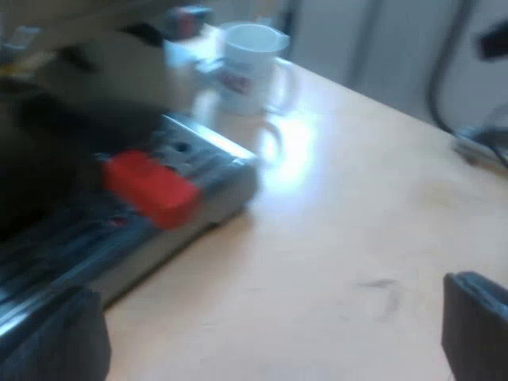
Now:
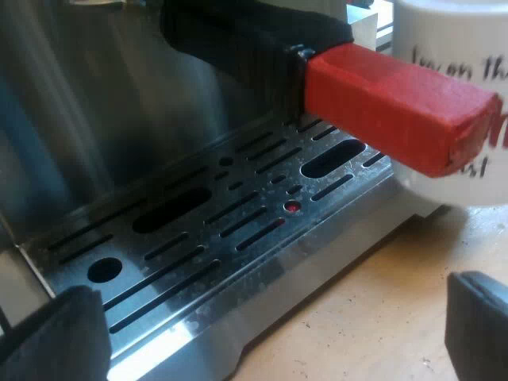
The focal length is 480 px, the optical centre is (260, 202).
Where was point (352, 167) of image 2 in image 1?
hidden
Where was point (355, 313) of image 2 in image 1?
[164, 296]
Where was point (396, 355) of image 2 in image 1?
[190, 323]
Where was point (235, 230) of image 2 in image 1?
[69, 242]
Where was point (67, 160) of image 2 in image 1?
out of view
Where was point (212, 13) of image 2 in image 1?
[43, 121]
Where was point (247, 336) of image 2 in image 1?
hidden
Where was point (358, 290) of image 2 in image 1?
[167, 279]
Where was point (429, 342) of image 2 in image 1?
[213, 312]
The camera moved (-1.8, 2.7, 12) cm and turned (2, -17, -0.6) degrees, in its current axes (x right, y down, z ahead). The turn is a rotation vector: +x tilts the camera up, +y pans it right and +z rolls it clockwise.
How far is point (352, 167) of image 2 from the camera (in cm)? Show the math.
Same point in image 1: hidden, so can't triangulate
Estimated depth ~ 31.8 cm
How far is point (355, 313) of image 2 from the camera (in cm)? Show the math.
Same point in image 1: (164, 296)
Lens distortion: small
Corrected for the turn = (164, 296) rotated by (-2, 17, 0.6) degrees = (307, 312)
Disparity in x = 307 - 355 = -48 px
Pixels from centre = 307 - 260 = 47 px
Depth = (focal length * move right - pixels from centre * move ahead) / disparity = (480 * (-1.8) - 47 * 12) / (-48) = (-864 - 564) / (-48) = -1428 / (-48) = 29.8 cm
